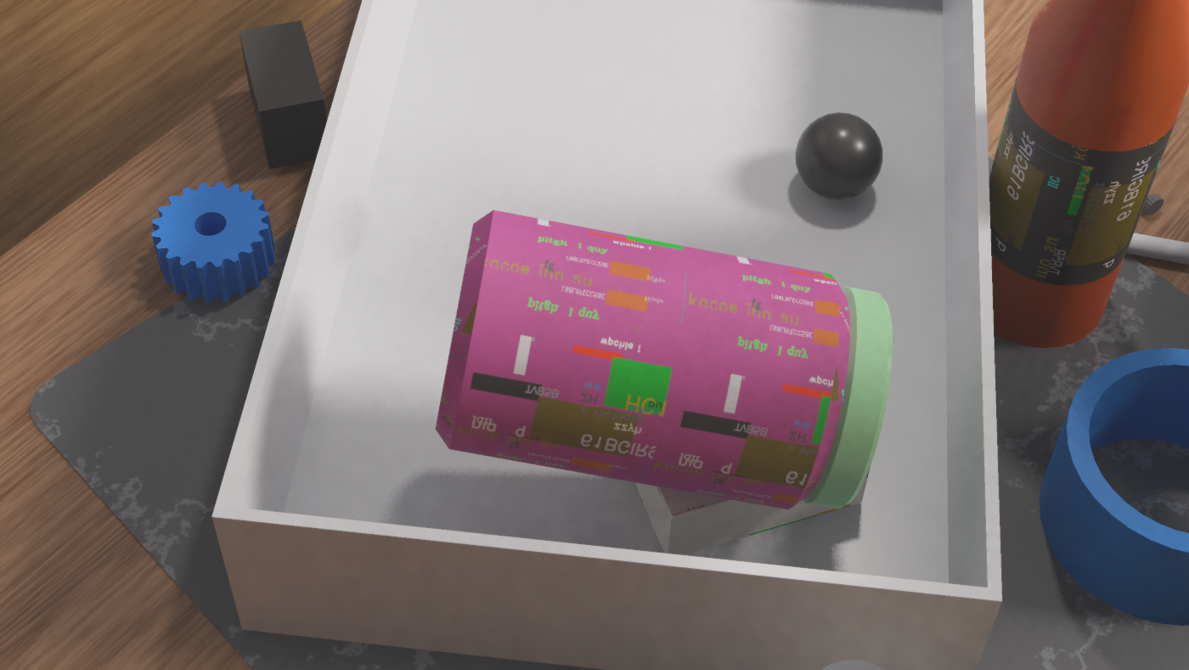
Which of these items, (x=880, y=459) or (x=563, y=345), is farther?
(x=880, y=459)

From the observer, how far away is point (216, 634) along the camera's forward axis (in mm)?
657

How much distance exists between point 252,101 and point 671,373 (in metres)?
0.318

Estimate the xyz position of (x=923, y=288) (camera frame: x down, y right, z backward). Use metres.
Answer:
(-0.019, 0.138, -0.761)

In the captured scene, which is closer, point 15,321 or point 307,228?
point 307,228

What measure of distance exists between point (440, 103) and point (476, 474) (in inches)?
8.06

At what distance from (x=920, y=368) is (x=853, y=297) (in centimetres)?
12.4

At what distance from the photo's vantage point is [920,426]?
2.350ft

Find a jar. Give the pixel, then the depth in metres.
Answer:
[664, 365], 0.591 metres

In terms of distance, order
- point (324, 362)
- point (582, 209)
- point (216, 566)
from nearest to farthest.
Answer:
point (216, 566), point (324, 362), point (582, 209)

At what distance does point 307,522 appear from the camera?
599 millimetres

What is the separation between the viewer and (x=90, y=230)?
2.553ft

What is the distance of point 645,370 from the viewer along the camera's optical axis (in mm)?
591

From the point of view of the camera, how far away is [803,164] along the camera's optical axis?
2.539ft

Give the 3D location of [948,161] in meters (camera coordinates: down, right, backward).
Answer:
(-0.076, 0.155, -0.794)

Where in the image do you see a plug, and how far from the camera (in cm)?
[1159, 248], 77.1 cm

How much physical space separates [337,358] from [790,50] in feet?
0.886

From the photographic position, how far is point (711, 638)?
2.049 ft

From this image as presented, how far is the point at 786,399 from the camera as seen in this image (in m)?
0.595
